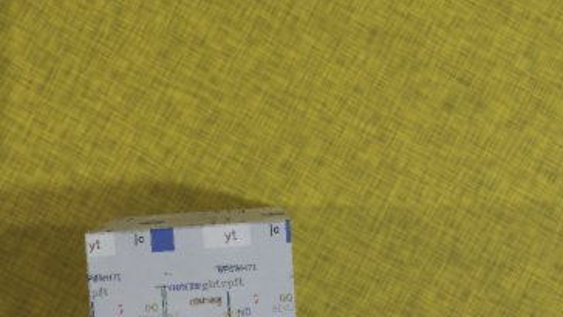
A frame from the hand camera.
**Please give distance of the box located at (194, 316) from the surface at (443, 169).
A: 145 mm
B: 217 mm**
A

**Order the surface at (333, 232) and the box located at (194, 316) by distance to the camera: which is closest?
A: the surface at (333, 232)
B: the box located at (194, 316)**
B

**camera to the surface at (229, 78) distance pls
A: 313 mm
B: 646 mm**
A

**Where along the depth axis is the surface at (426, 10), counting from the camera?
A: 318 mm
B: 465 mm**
A

